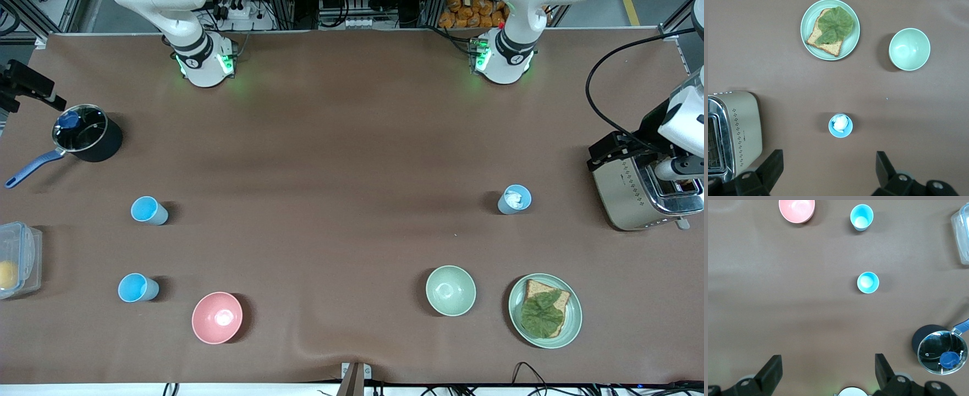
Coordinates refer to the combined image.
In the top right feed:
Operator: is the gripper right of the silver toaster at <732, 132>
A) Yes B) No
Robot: A
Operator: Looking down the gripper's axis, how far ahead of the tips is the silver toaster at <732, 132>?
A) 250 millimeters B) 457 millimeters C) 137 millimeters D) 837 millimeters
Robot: A
